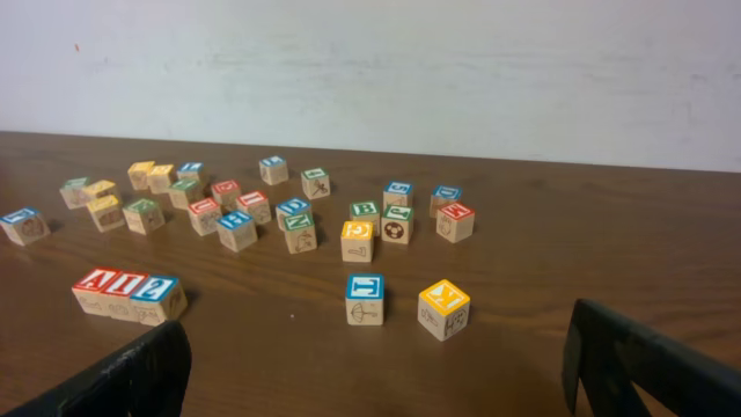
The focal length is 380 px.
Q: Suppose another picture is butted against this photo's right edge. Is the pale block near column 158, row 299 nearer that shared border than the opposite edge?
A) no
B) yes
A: A
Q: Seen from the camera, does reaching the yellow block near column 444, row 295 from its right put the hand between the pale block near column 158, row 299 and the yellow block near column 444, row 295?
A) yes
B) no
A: B
